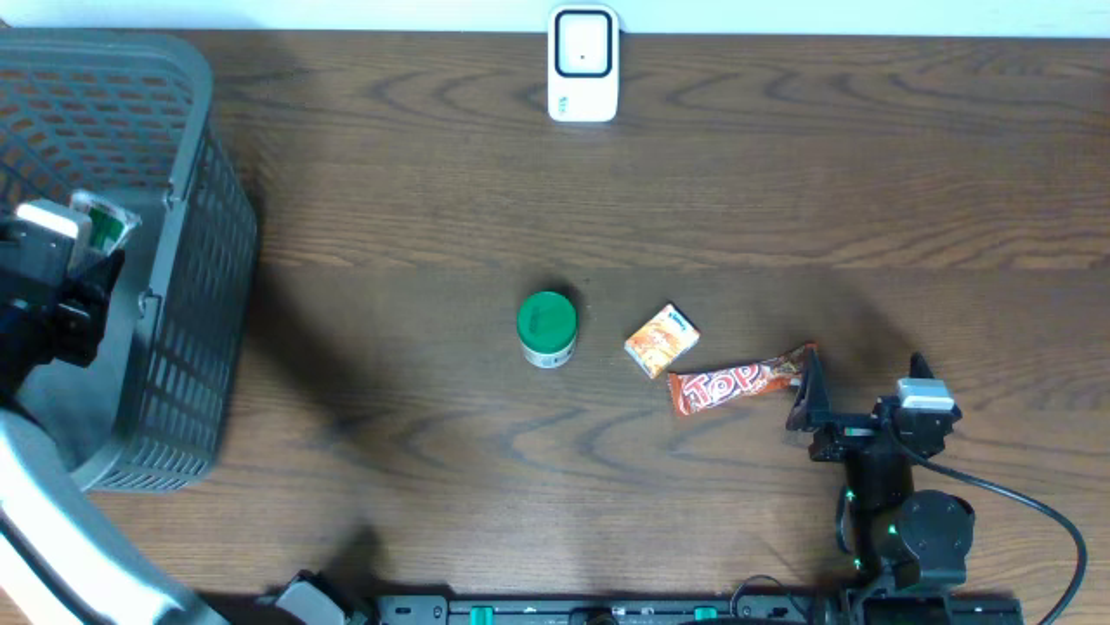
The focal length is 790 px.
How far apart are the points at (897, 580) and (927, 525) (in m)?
0.061
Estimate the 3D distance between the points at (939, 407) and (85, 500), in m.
0.667
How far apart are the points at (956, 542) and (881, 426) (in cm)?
12.8
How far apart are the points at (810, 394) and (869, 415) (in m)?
0.052
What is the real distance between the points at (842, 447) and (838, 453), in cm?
2.3
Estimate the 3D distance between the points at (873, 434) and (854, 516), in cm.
7.3
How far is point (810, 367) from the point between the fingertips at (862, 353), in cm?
5.8
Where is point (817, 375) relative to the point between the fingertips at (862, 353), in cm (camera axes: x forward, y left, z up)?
-3.4, 5.4, -1.9
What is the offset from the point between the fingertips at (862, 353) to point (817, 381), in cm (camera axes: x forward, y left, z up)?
-3.8, 5.6, -2.3
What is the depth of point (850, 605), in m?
0.665
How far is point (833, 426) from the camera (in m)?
0.695
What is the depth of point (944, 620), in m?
0.633
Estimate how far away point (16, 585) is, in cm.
41.1
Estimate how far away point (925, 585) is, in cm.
59.2
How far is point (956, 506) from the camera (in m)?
0.599
